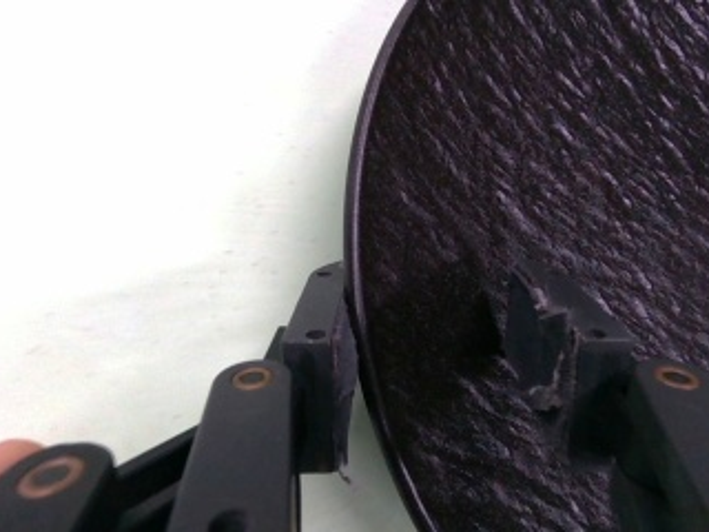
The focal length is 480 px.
The plate near x=643, y=167: more than 7 centimeters from the lens or not? (yes/no) Answer: yes
distance camera the surface at x=40, y=236 Answer: 11.3 centimeters
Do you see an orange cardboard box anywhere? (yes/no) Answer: no
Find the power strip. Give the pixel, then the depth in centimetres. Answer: I can't find the power strip in this picture.
closest to cam between the surface at x=244, y=459 and the surface at x=317, y=446? Answer: the surface at x=244, y=459
